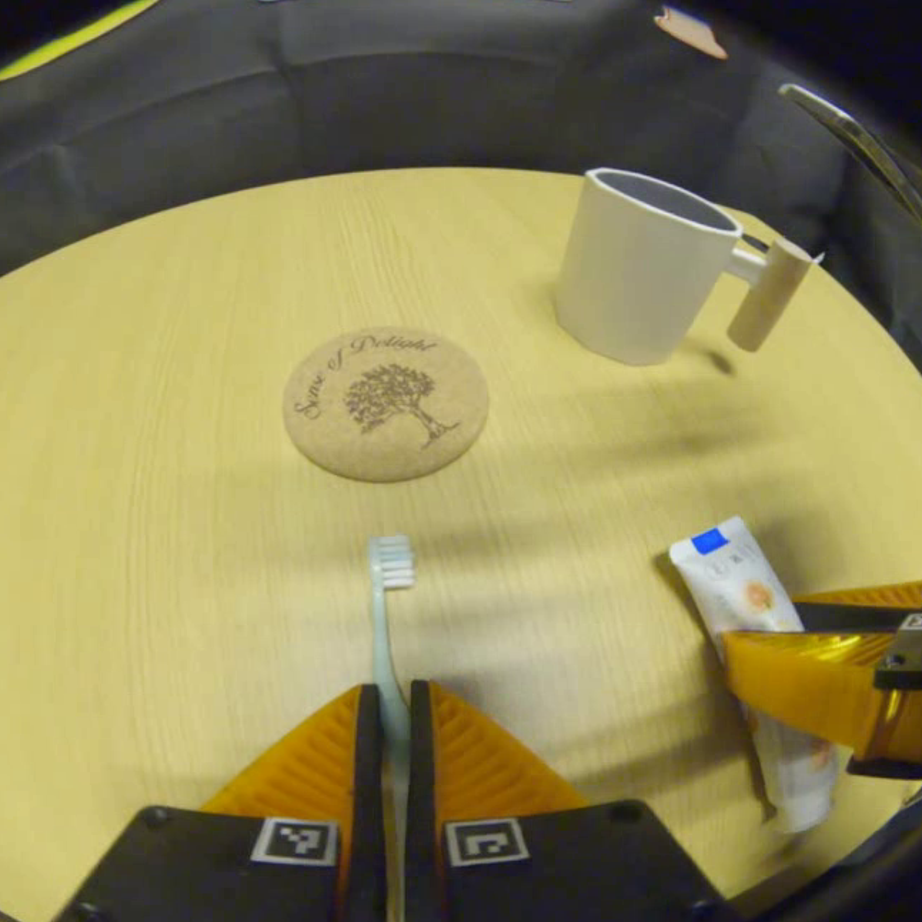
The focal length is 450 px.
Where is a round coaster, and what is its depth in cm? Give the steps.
Position in the image: (386, 401)
Edge pixels: (283, 405), (487, 405)
Size in the image = 487 - 283 = 204 px
Actual size: about 9.1 cm
Distance = focal length * actual size / size in the image = 450 * 9.1 / 204 = 20.1 cm
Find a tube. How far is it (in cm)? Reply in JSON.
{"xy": [721, 565], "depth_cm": 14.3}
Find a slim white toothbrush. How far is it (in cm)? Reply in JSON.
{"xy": [391, 554], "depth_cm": 16.6}
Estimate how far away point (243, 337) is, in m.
0.23
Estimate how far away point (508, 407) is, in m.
0.20
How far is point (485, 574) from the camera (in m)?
0.16
